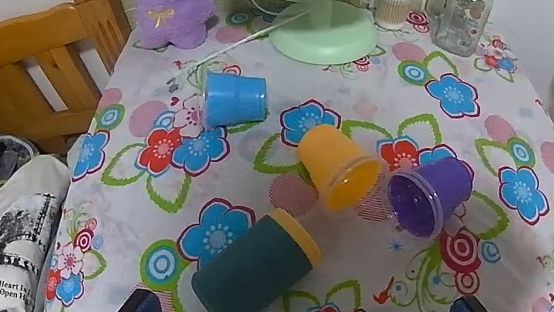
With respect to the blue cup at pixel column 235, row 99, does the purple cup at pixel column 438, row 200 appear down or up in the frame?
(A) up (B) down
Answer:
B
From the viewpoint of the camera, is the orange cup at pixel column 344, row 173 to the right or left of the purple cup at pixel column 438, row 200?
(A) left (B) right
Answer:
A
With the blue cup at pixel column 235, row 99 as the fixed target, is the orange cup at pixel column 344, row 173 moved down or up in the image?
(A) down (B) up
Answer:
B
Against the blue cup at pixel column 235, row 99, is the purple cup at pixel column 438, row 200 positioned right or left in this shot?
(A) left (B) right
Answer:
B
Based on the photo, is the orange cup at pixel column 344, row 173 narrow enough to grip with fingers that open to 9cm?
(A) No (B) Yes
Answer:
B
